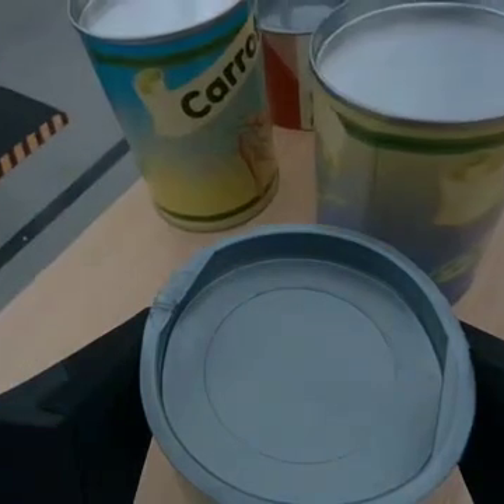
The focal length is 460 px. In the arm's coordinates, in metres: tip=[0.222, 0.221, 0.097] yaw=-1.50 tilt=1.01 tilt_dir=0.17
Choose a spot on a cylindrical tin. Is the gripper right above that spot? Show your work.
Cylindrical tin: at (307, 373)
Going straight down, the gripper lands at: (304, 336)
Error right in the picture ≈ 0.001 m
Error up in the picture ≈ -0.015 m
Picture right, in the arm's axes = (cos(yaw), sin(yaw)) = (cos(-1.50), sin(-1.50)) = (0.071, -0.997)
Picture up, in the arm's axes = (-sin(yaw), cos(yaw)) = (0.997, 0.071)
Move = error right × picture right + error up × picture up = 0.001 × (0.071, -0.997) + (-0.015) × (0.997, 0.071) = (-0.015, -0.002) m
Goal = tip + move = (0.222, 0.221) + (-0.015, -0.002) = (0.207, 0.219) m
Length of the move = √((-0.015)² + (-0.002)²) = 0.015 m
Lined up (within 0.02 m)? 0.015 < 0.02, so yes
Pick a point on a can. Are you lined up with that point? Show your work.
Can: at (172, 48)
Going straight down, the gripper lands at: (304, 336)
Error right in the picture ≈ -0.035 m
Error up in the picture ≈ 0.089 m
Picture right, in the arm's axes = (cos(yaw), sin(yaw)) = (cos(-1.50), sin(-1.50)) = (0.071, -0.997)
Picture up, in the arm's axes = (-sin(yaw), cos(yaw)) = (0.997, 0.071)
Move = error right × picture right + error up × picture up = -0.035 × (0.071, -0.997) + 0.089 × (0.997, 0.071) = (0.086, 0.041) m
Goal = tip + move = (0.222, 0.221) + (0.086, 0.041) = (0.308, 0.262) m
Length of the move = √(0.086² + 0.041²) = 0.095 m
Lined up (within 0.02 m)? 0.095 ≥ 0.02, so no
